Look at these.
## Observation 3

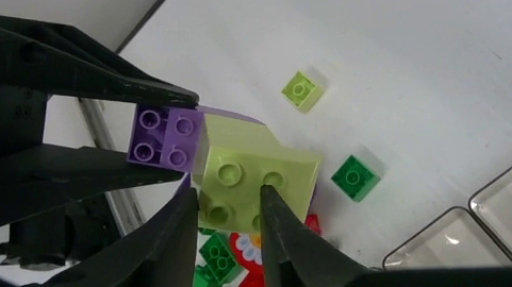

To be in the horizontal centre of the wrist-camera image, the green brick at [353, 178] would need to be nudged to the left.
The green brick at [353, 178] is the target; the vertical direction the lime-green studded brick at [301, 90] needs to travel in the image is down.
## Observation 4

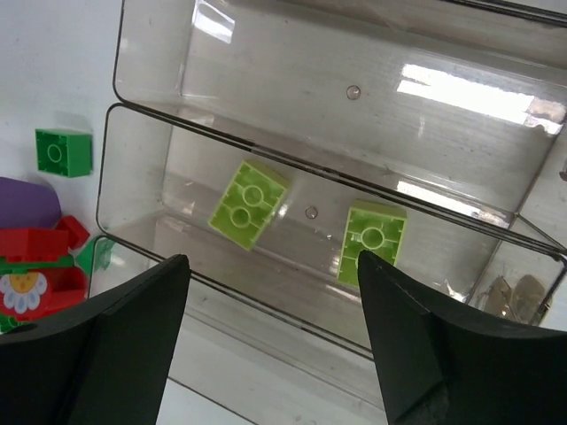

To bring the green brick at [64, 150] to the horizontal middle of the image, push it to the right.
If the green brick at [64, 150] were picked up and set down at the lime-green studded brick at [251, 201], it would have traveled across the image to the right.
